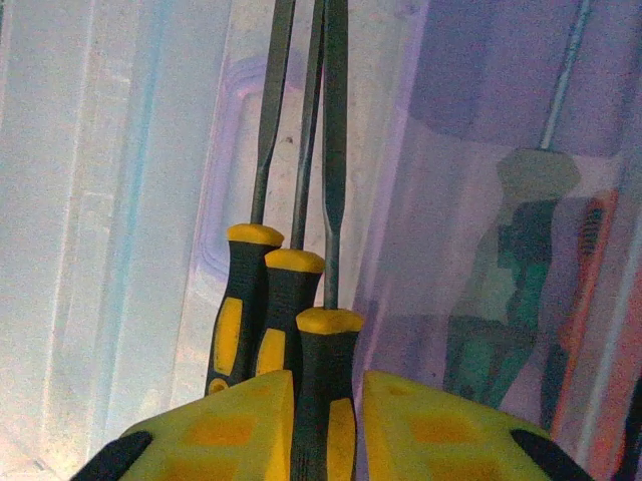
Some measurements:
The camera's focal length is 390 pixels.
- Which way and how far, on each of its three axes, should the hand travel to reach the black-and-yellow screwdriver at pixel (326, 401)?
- left 0.0 in; down 0.3 in; forward 0.1 in
